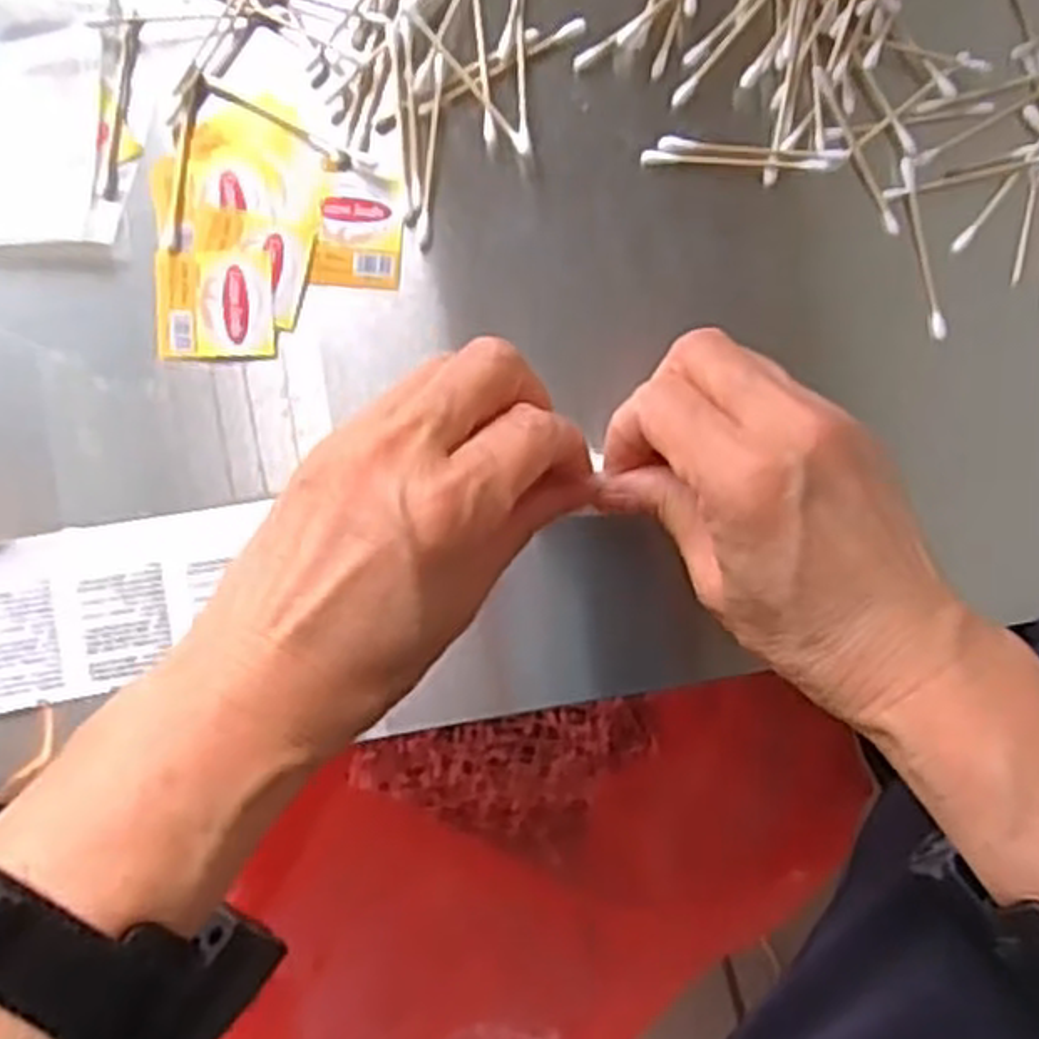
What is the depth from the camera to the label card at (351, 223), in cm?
43.0
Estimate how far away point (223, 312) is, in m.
0.42
